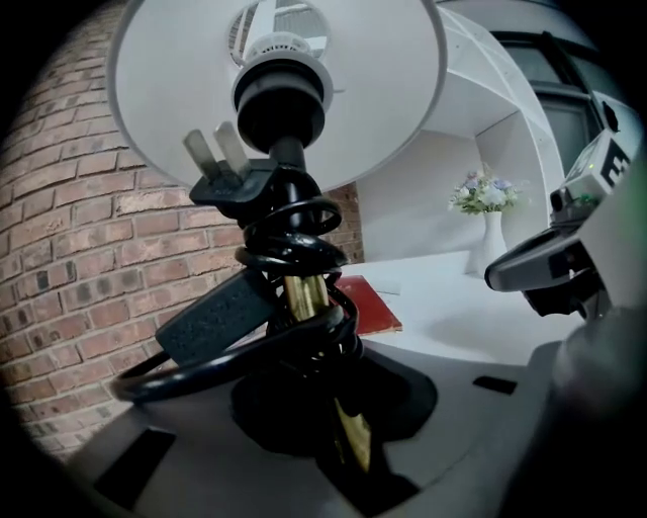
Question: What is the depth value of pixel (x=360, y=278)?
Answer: 39.4 centimetres.

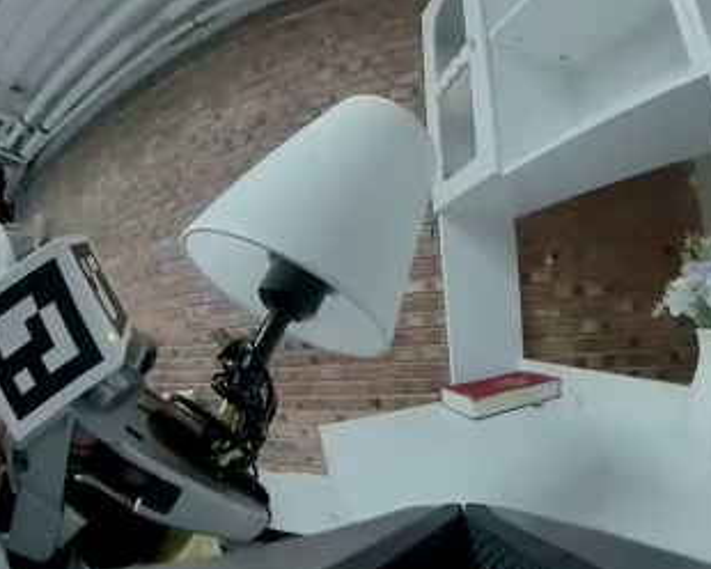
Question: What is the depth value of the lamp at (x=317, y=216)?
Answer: 20.7 centimetres.

